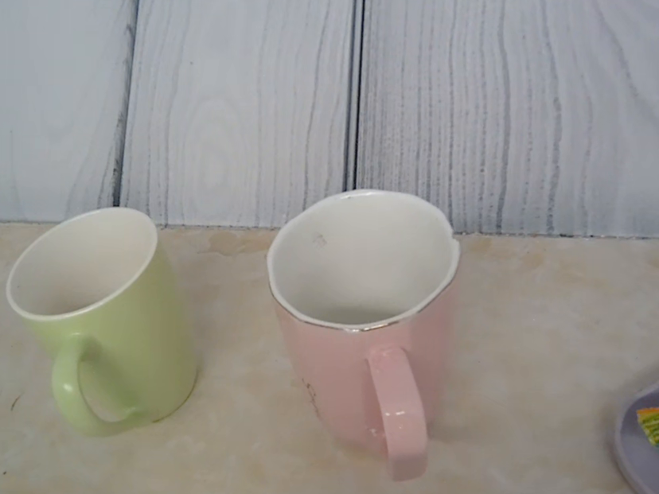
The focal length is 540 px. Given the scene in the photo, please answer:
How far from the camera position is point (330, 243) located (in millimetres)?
264

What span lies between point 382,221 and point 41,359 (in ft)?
0.875

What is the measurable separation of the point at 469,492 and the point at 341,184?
0.763 feet

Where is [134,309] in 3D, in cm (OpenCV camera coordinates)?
(-9.6, 3.0, 25.5)

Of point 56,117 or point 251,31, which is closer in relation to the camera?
point 251,31

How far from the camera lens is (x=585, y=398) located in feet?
0.941

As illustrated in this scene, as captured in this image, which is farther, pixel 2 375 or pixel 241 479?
pixel 2 375

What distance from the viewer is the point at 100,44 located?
40.7 centimetres

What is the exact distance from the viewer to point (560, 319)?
328 millimetres

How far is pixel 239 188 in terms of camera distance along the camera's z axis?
0.441 meters

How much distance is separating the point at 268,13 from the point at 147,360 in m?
0.229

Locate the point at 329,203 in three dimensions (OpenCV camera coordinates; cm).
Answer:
(-0.1, -1.8, 26.2)

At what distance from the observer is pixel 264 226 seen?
45.4 cm

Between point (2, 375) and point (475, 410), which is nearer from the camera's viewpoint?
point (475, 410)

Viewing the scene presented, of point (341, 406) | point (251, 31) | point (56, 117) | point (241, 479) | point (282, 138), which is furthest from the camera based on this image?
point (56, 117)

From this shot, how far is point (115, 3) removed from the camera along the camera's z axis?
0.392m

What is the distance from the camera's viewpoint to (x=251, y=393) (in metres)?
0.316

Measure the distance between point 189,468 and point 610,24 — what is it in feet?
1.106

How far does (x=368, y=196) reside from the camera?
0.260 m

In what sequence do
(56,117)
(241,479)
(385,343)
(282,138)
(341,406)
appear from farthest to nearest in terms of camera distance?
(56,117) → (282,138) → (241,479) → (341,406) → (385,343)

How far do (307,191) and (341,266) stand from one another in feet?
0.555

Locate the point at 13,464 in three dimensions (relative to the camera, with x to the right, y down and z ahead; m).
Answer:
(-0.193, 0.124, 0.301)

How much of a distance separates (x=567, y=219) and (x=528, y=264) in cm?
5.5
